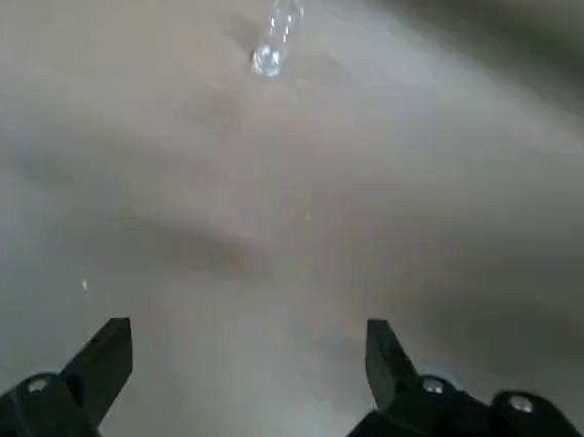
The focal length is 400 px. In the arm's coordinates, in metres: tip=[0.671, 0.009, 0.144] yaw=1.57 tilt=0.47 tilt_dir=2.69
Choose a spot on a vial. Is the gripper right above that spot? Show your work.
Vial: pixel (279, 37)
Where the gripper would land: (221, 321)
Error right in the image ≈ 0.043 m
Error up in the image ≈ 0.251 m
Image right, in the arm's axes = (cos(yaw), sin(yaw)) = (cos(1.57), sin(1.57)) = (0.001, 1.000)
Image up, in the arm's axes = (-sin(yaw), cos(yaw)) = (-1.000, 0.001)
Move = error right × image right + error up × image up = 0.043 × (0.001, 1.000) + 0.251 × (-1.000, 0.001) = (-0.251, 0.043) m
New position = tip + move = (0.671, 0.009) + (-0.251, 0.043) = (0.420, 0.052) m
Distance to move = √((-0.251)² + 0.043²) = 0.255 m
Lined up (within 0.02 m)? 0.255 ≥ 0.02, so no
